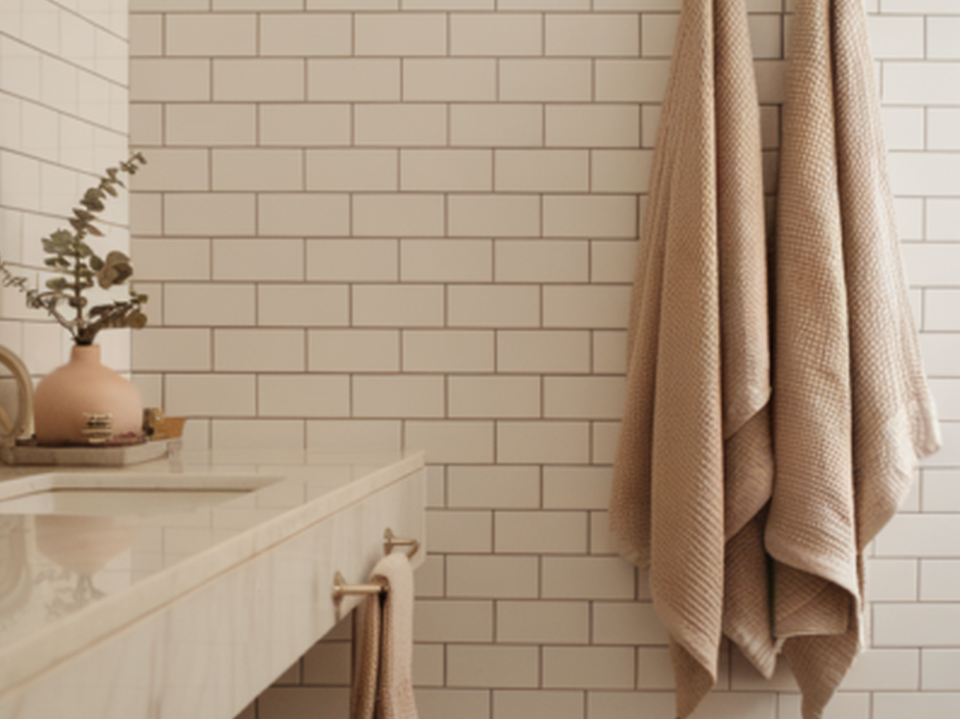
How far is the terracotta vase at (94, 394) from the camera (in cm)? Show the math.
Endpoints: (33, 400), (141, 400)
Actual size ≈ 14.8 cm
Apparent size = 141 - 33 = 108 px
Focal length ≈ 1420 px
Distance from the camera = focal length × actual size / apparent size = 1420 × 14.8 / 108 = 194.6 cm
